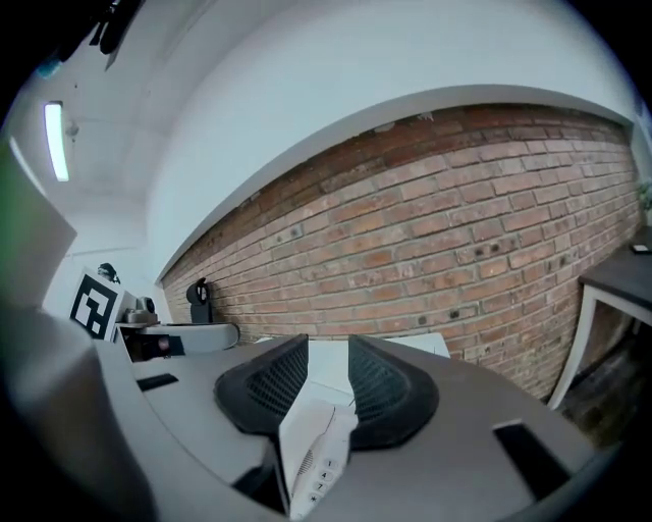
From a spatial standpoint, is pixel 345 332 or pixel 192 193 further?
pixel 192 193

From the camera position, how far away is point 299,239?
0.604m

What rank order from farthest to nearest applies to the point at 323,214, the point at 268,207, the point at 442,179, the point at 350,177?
the point at 268,207 → the point at 323,214 → the point at 350,177 → the point at 442,179

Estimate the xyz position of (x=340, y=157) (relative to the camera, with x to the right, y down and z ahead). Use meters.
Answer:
(0.046, -0.368, 0.495)

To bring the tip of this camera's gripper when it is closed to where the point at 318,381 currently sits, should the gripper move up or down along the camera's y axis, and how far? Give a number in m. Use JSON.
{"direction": "down", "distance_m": 0.283}

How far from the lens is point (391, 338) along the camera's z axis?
47.6 cm

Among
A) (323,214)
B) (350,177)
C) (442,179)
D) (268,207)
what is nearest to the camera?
(442,179)

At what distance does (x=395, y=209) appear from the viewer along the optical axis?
45.0 centimetres

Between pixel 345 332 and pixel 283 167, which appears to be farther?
pixel 345 332

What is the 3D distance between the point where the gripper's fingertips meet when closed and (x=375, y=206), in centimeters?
46.1

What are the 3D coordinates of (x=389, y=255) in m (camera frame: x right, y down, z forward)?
(0.198, -0.014, 0.475)

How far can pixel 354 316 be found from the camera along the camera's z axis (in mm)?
545

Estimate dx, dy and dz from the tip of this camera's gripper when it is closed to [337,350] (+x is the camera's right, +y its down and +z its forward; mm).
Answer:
(41, 268, 393)

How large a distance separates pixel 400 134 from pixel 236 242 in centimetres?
88.9

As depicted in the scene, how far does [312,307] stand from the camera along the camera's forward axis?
614 mm

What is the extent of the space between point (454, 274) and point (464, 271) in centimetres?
3.2

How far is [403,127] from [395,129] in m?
0.029

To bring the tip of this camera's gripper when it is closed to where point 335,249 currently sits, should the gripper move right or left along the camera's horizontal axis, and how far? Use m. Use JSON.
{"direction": "right", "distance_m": 0.034}

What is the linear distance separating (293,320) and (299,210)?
0.479 meters

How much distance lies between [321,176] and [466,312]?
0.689 meters

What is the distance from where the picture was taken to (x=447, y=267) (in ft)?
1.328

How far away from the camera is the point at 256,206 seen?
681 millimetres

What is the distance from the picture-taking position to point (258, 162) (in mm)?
470

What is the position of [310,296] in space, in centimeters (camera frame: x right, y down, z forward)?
(-7.2, 14.8, 61.2)

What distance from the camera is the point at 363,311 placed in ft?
1.738

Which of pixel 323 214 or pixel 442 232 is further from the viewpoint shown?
pixel 323 214

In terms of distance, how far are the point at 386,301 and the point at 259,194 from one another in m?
0.713
